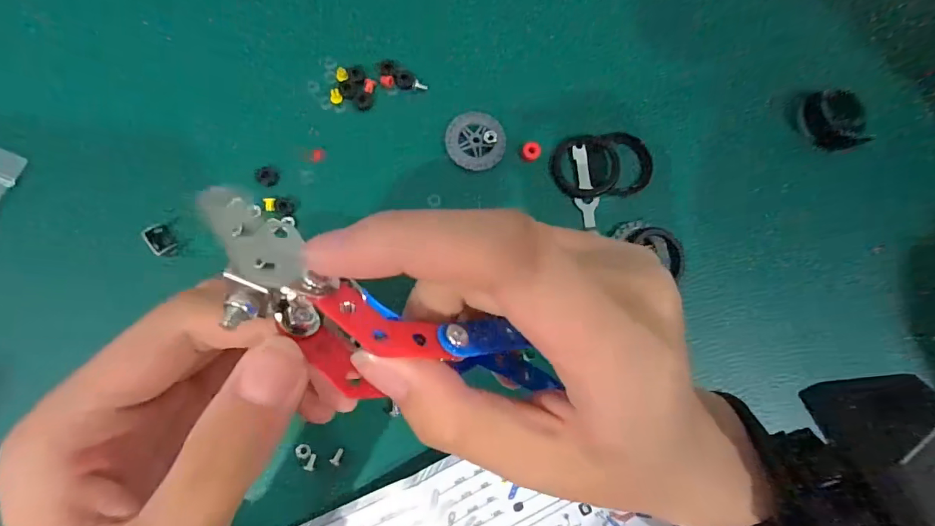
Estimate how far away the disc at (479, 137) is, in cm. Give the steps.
Endpoints: (444, 141), (506, 141)
True size: about 3.5 cm
Size in pixels = 506 - 444 = 62 px
Focal length: about 440 px
Depth = focal length * true size / size in pixels = 440 * 3.5 / 62 = 24.8 cm
